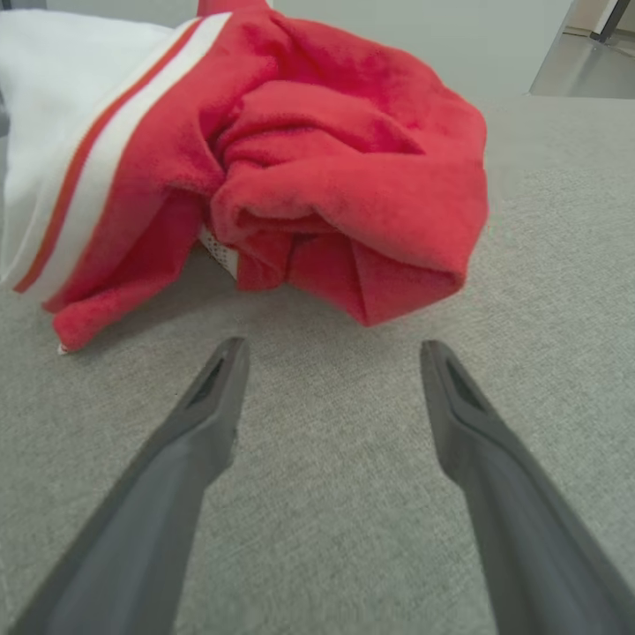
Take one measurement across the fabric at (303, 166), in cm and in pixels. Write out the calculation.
Actual size: about 13.1 cm
Opposite edges: (6, 182), (482, 158)
Size in pixels = sqrt((482 - 6)^2 + (182 - 158)^2) = 477 px
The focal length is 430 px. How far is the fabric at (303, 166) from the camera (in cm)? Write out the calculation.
Depth = focal length * actual size / size in pixels = 430 * 13.1 / 477 = 11.8 cm
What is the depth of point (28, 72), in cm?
12.1
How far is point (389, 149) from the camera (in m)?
0.121
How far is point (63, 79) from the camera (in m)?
0.120
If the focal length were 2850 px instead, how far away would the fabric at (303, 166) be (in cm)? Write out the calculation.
Depth = focal length * actual size / size in pixels = 2850 * 13.1 / 477 = 78.3 cm
